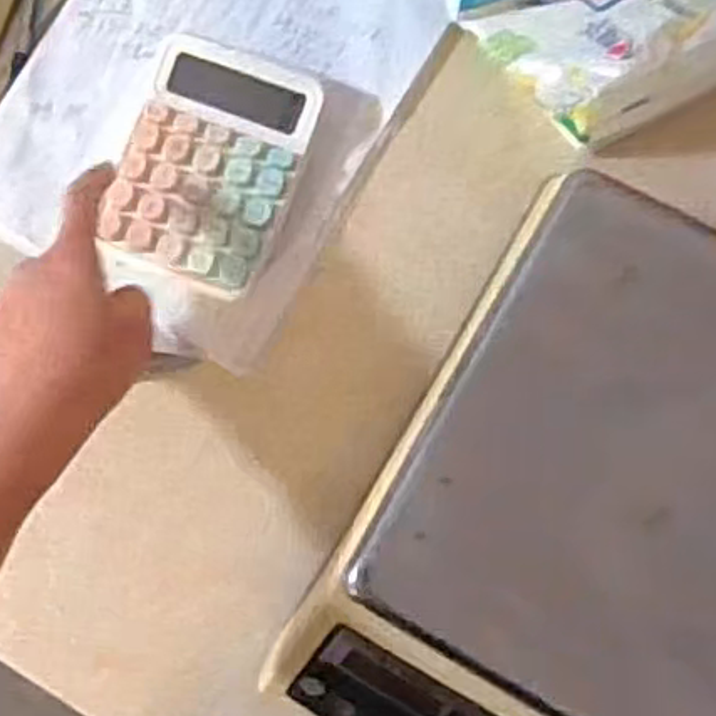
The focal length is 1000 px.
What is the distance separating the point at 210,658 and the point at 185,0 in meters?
0.40

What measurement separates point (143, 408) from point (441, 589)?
0.685 ft

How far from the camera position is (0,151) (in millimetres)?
579

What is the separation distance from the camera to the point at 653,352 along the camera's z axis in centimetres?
49.5

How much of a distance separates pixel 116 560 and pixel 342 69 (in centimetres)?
32.3

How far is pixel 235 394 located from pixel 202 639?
144 millimetres

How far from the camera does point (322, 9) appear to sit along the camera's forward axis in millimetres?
617

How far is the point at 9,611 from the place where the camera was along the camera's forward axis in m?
0.55

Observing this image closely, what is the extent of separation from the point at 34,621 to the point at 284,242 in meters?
0.26

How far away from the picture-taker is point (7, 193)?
57.7 cm

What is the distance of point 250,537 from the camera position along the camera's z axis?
0.58 metres

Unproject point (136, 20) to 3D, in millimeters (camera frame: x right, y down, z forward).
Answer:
(-137, -207, 604)

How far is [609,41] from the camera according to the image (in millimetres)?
578

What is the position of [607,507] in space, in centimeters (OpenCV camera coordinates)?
(10.9, 6.9, 48.5)

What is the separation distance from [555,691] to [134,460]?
0.845 ft

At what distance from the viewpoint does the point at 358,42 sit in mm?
616

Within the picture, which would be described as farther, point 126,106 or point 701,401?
point 126,106

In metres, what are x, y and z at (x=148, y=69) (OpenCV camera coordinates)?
(-0.129, -0.176, 0.603)

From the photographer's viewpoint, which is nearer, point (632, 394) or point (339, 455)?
point (632, 394)

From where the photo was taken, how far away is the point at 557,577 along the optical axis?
0.47 meters
